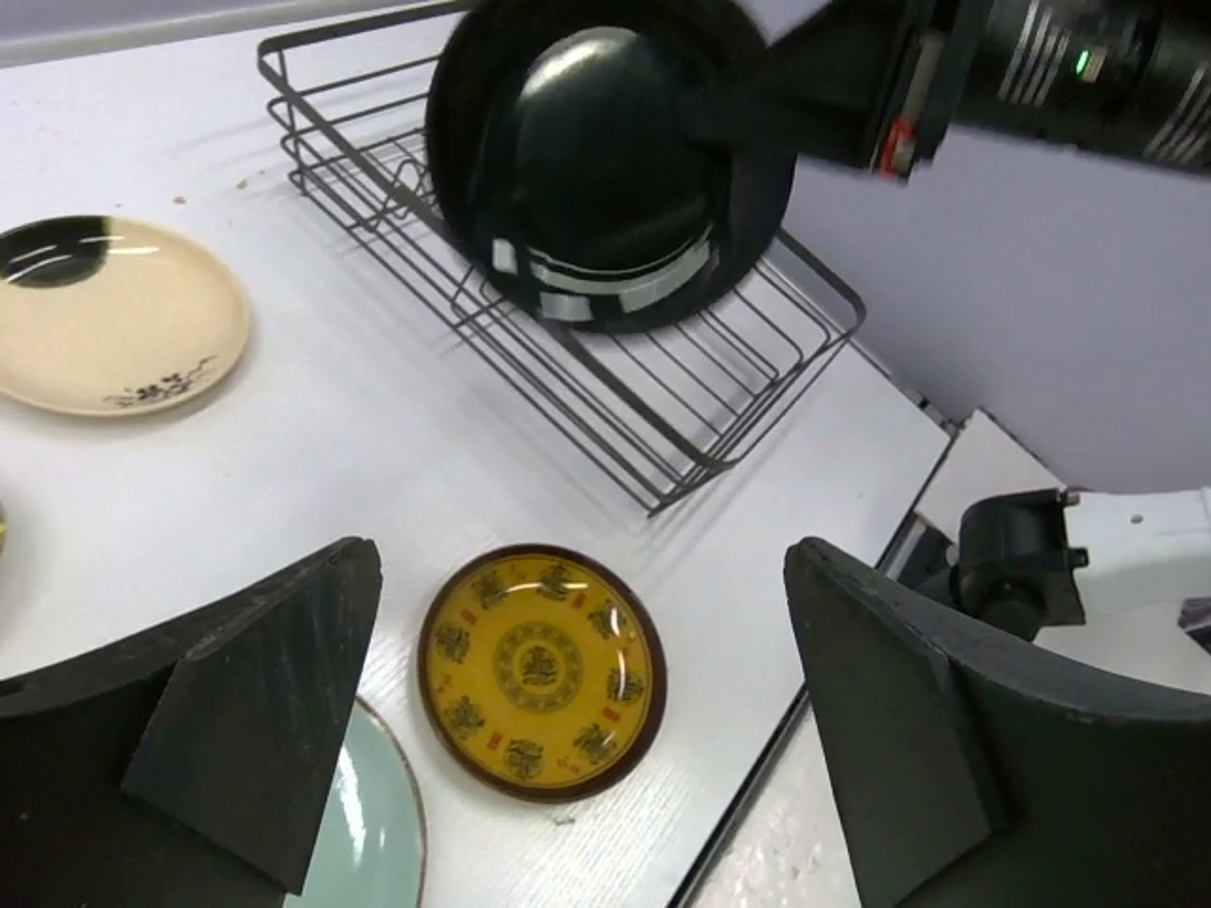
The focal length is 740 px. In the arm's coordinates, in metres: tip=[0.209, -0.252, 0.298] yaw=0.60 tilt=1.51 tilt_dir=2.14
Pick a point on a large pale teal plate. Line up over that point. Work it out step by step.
Large pale teal plate: at (368, 861)
Going straight down, the gripper lands at: (391, 804)
Gap right in the image ≈ -0.007 m
Gap up in the image ≈ -0.024 m
Image right, in the arm's axes = (cos(yaw), sin(yaw)) = (cos(0.60), sin(0.60)) = (0.825, 0.565)
Image up, in the arm's axes = (-sin(yaw), cos(yaw)) = (-0.565, 0.825)
Move = gap right × image right + gap up × image up = -0.007 × (0.825, 0.565) + (-0.024) × (-0.565, 0.825) = (0.008, -0.024) m
Goal = tip + move = (0.209, -0.252) + (0.008, -0.024) = (0.217, -0.276) m
Distance to move = √(0.008² + (-0.024)²) = 0.025 m
Lined up to begin with (within 0.02 m)? 0.025 ≥ 0.02, so no
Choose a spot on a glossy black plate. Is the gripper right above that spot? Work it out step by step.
Glossy black plate: at (612, 226)
Going straight down, the gripper lands at: (391, 804)
Gap right in the image ≈ 0.031 m
Gap up in the image ≈ 0.190 m
Image right, in the arm's axes = (cos(yaw), sin(yaw)) = (cos(0.60), sin(0.60)) = (0.825, 0.565)
Image up, in the arm's axes = (-sin(yaw), cos(yaw)) = (-0.565, 0.825)
Move = gap right × image right + gap up × image up = 0.031 × (0.825, 0.565) + 0.190 × (-0.565, 0.825) = (-0.082, 0.174) m
Goal = tip + move = (0.209, -0.252) + (-0.082, 0.174) = (0.127, -0.078) m
Distance to move = √((-0.082)² + 0.174²) = 0.192 m
Lined up (within 0.02 m)? 0.192 ≥ 0.02, so no
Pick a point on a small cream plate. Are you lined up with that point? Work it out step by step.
Small cream plate: at (123, 320)
Going straight down, the gripper lands at: (391, 804)
Gap right in the image ≈ -0.203 m
Gap up in the image ≈ 0.261 m
Image right, in the arm's axes = (cos(yaw), sin(yaw)) = (cos(0.60), sin(0.60)) = (0.825, 0.565)
Image up, in the arm's axes = (-sin(yaw), cos(yaw)) = (-0.565, 0.825)
Move = gap right × image right + gap up × image up = -0.203 × (0.825, 0.565) + 0.261 × (-0.565, 0.825) = (-0.315, 0.101) m
Goal = tip + move = (0.209, -0.252) + (-0.315, 0.101) = (-0.106, -0.151) m
Distance to move = √((-0.315)² + 0.101²) = 0.331 m
Lined up (within 0.02 m)? 0.331 ≥ 0.02, so no
